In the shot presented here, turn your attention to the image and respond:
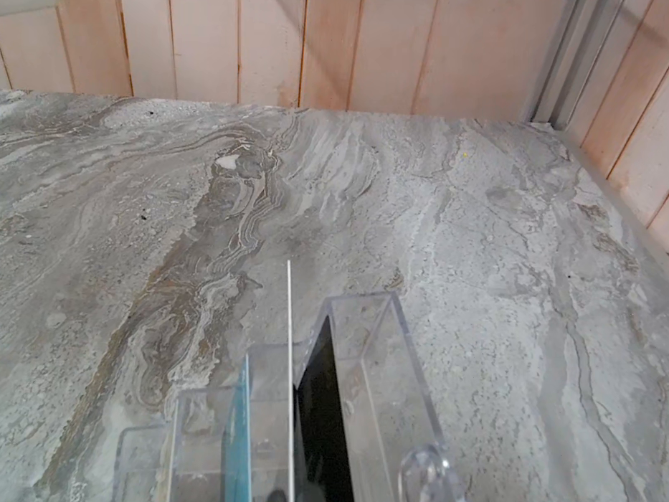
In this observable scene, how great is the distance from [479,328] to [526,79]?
343 mm

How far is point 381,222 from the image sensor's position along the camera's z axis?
348mm

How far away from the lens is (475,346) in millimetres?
276

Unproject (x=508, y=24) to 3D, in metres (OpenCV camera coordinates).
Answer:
(0.170, -0.212, 0.492)

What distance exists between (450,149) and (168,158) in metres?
0.243

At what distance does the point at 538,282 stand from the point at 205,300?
0.209 meters

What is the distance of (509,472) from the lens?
0.226 metres

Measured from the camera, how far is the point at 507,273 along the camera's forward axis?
1.060ft

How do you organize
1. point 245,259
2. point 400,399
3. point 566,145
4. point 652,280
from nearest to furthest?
point 400,399 < point 245,259 < point 652,280 < point 566,145

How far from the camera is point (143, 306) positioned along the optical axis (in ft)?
0.873

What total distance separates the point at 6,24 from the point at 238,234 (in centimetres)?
37.4

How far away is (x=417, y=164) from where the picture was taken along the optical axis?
0.410 m

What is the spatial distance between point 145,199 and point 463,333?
230 millimetres

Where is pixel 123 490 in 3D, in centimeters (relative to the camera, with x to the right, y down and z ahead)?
(-8.9, 9.4, 19.6)

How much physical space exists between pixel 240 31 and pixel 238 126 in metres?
0.118

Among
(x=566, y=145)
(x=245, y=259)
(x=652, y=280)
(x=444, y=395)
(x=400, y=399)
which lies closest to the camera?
(x=400, y=399)

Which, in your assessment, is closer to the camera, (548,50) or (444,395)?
(444,395)

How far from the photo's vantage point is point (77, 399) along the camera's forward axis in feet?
0.727

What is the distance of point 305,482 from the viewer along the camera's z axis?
0.121 m

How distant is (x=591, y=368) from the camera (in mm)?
276

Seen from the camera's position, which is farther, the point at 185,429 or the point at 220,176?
the point at 220,176

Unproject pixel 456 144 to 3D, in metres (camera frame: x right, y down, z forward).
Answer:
(0.106, -0.090, 0.441)
